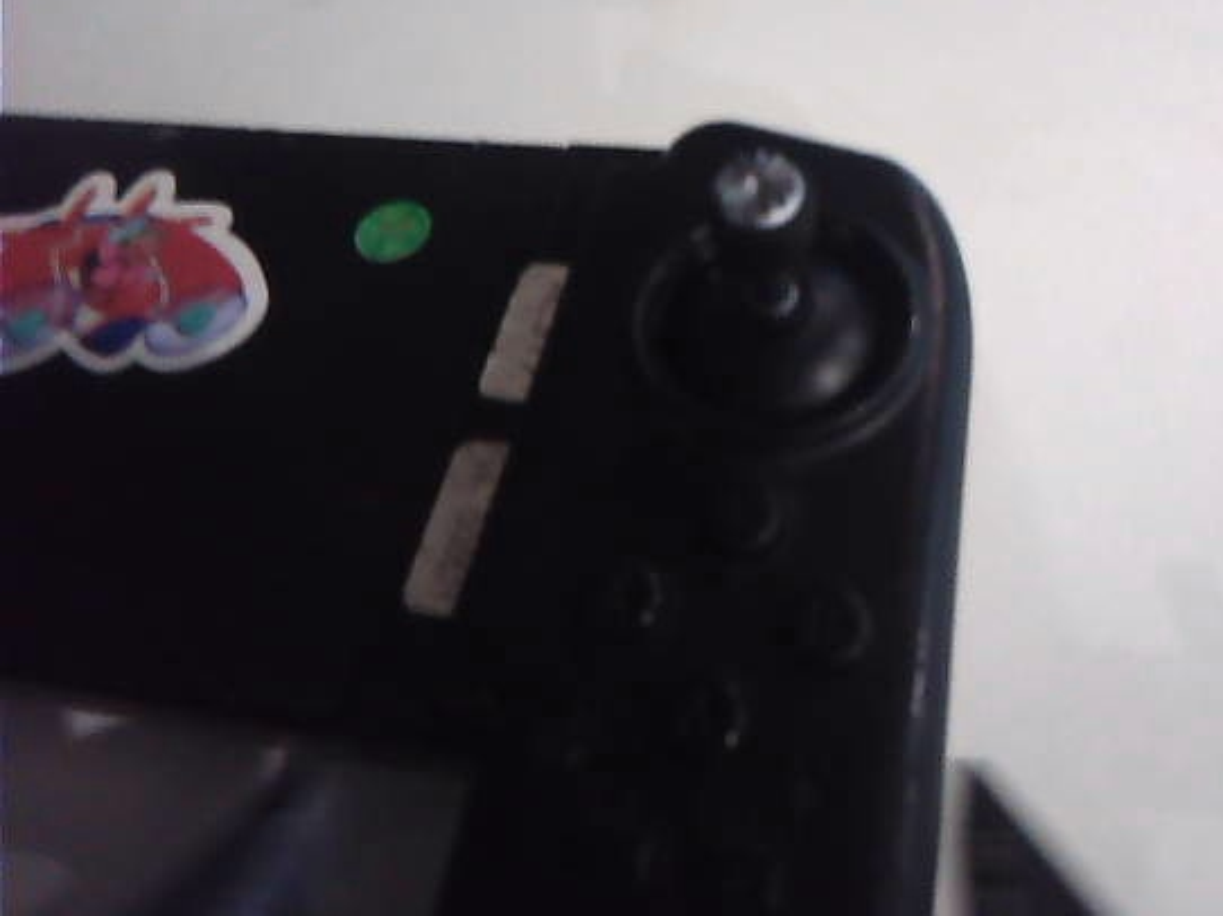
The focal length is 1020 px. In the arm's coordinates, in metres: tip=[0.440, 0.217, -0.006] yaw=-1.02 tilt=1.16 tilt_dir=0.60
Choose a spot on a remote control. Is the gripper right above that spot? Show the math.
Remote control: at (328, 386)
Spot straight below the gripper: (680, 827)
Offset right in the image ~ -0.038 m
Offset up in the image ~ 0.041 m
Image right, in the arm's axes = (cos(yaw), sin(yaw)) = (cos(-1.02), sin(-1.02)) = (0.523, -0.852)
Image up, in the arm's axes = (-sin(yaw), cos(yaw)) = (0.852, 0.523)
Move = offset right * image right + offset up * image up = -0.038 * (0.523, -0.852) + 0.041 * (0.852, 0.523) = (0.015, 0.054) m
Goal = tip + move = (0.440, 0.217) + (0.015, 0.054) = (0.455, 0.271) m
Distance to move = sqrt(0.015**2 + 0.054**2) = 0.056 m
Lined up (within 0.02 m)? 0.056 >= 0.02, so no
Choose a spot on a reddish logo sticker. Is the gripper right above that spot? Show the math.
Reddish logo sticker: at (143, 278)
Spot straight below the gripper: (680, 827)
Offset right in the image ~ -0.066 m
Offset up in the image ~ 0.058 m
Image right, in the arm's axes = (cos(yaw), sin(yaw)) = (cos(-1.02), sin(-1.02)) = (0.523, -0.852)
Image up, in the arm's axes = (-sin(yaw), cos(yaw)) = (0.852, 0.523)
Move = offset right * image right + offset up * image up = -0.066 * (0.523, -0.852) + 0.058 * (0.852, 0.523) = (0.015, 0.087) m
Goal = tip + move = (0.440, 0.217) + (0.015, 0.087) = (0.455, 0.304) m
Distance to move = sqrt(0.015**2 + 0.087**2) = 0.088 m
Lined up (within 0.02 m)? 0.088 >= 0.02, so no
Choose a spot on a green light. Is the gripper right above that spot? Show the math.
Green light: at (393, 229)
Spot straight below the gripper: (680, 827)
Offset right in the image ~ -0.035 m
Offset up in the image ~ 0.064 m
Image right, in the arm's axes = (cos(yaw), sin(yaw)) = (cos(-1.02), sin(-1.02)) = (0.523, -0.852)
Image up, in the arm's axes = (-sin(yaw), cos(yaw)) = (0.852, 0.523)
Move = offset right * image right + offset up * image up = -0.035 * (0.523, -0.852) + 0.064 * (0.852, 0.523) = (0.036, 0.063) m
Goal = tip + move = (0.440, 0.217) + (0.036, 0.063) = (0.476, 0.280) m
Distance to move = sqrt(0.036**2 + 0.063**2) = 0.073 m
Lined up (within 0.02 m)? 0.073 >= 0.02, so no
